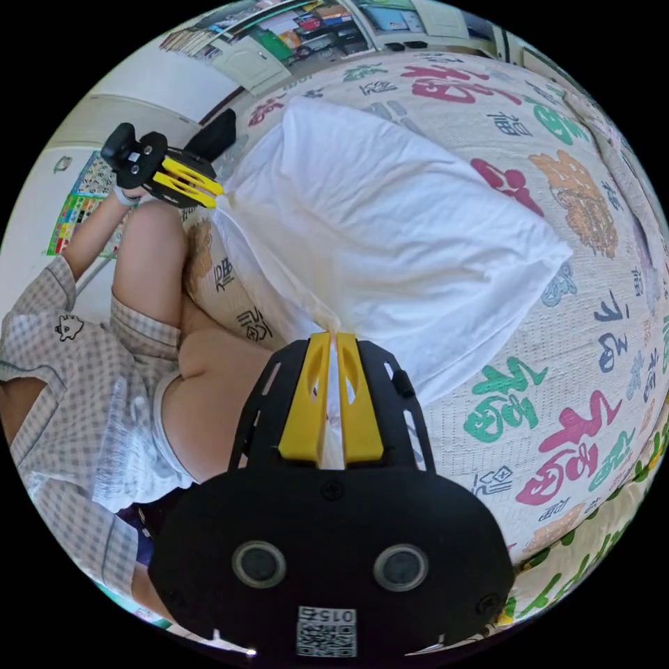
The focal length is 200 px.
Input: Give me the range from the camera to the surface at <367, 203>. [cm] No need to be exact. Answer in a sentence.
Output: From the viewpoint of this photo, the surface at <367, 203> is 22cm away.
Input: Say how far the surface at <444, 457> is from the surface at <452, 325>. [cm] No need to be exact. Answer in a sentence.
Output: The surface at <452, 325> lies at a distance from the surface at <444, 457> of about 18cm.
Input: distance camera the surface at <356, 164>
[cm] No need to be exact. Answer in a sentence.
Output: From the lens, the surface at <356, 164> is about 22cm away.
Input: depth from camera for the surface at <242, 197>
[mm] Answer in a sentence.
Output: The distance from the camera to the surface at <242, 197> is 307mm.
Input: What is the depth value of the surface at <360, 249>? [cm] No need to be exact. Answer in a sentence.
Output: The surface at <360, 249> is at a depth of 23cm.
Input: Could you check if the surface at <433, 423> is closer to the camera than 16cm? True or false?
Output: False
